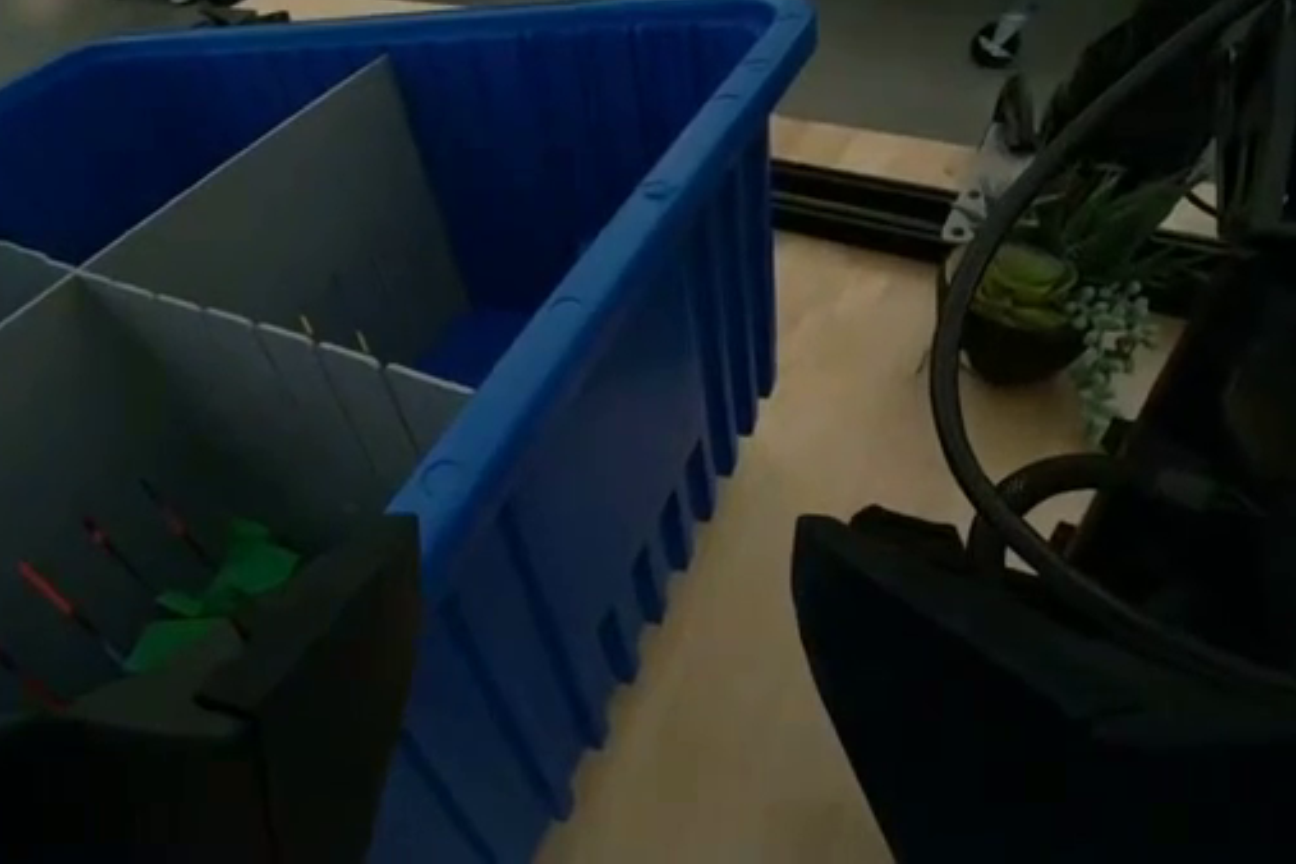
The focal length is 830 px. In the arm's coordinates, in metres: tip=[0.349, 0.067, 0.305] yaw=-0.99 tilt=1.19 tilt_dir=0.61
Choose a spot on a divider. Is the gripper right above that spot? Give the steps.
Divider: at (251, 226)
Spot straight below the gripper: below the image
Gap right in the image ≈ -0.168 m
Gap up in the image ≈ 0.307 m
Image right, in the arm's axes = (cos(yaw), sin(yaw)) = (cos(-0.99), sin(-0.99)) = (0.549, -0.836)
Image up, in the arm's axes = (-sin(yaw), cos(yaw)) = (0.836, 0.549)
Move = gap right * image right + gap up * image up = -0.168 * (0.549, -0.836) + 0.307 * (0.836, 0.549) = (0.164, 0.309) m
New position = tip + move = (0.349, 0.067) + (0.164, 0.309) = (0.513, 0.376) m
Distance to move = sqrt(0.164^2 + 0.309^2) = 0.350 m
Lined up (within 0.02 m)? 0.350 >= 0.02, so no
